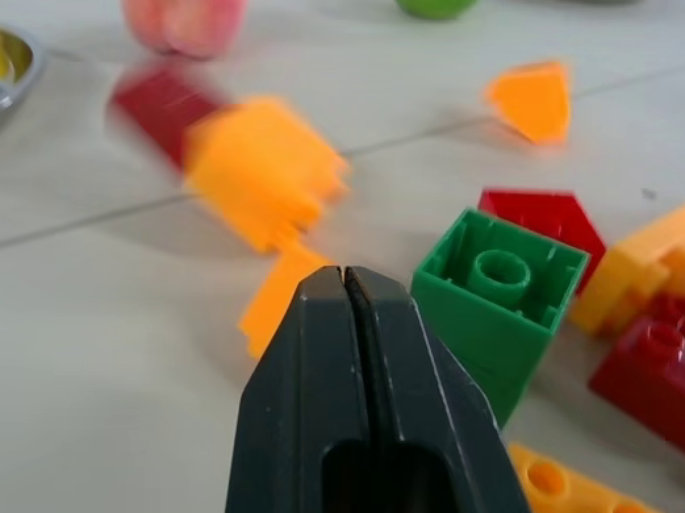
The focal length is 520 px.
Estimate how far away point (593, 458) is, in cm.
13.3
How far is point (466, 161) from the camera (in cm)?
23.2
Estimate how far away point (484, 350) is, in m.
0.13
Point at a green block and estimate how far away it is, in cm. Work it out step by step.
Position in the image: (493, 287)
Endpoints: (415, 270), (549, 341)
Size in pixels = sqrt((549 - 415)**2 + (341 - 270)**2) = 152 px
Physical size ~ 3.6 cm
Distance from the camera = focal length * physical size / size in pixels = 520 * 3.6 / 152 = 12.3 cm
